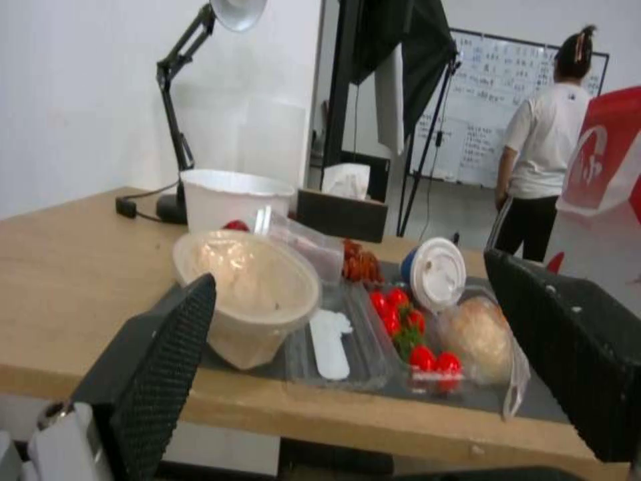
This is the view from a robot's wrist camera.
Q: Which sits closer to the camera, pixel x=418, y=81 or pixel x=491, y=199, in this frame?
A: pixel x=418, y=81
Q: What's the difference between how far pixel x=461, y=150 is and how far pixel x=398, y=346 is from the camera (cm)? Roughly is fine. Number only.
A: 220
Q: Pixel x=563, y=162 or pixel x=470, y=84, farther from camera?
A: pixel x=470, y=84
